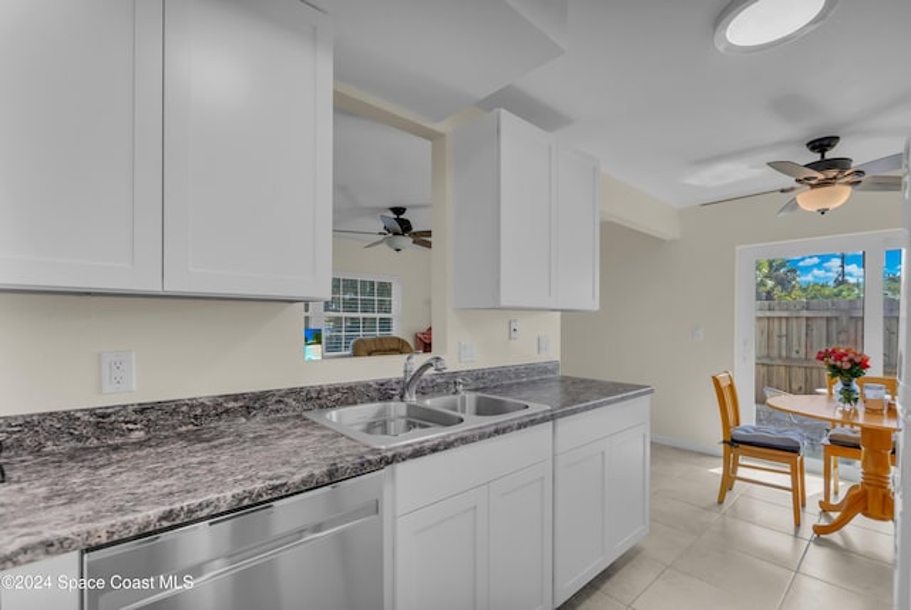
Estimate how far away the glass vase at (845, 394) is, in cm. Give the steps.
Edges: (845, 381), (845, 410)
True span ≈ 17.2 cm
Span in the image = 410 − 381 = 29 px
Focal length ≈ 430 px
Depth = focal length × true span ÷ span in the image = 430 × 17.2 ÷ 29 = 255.0 cm
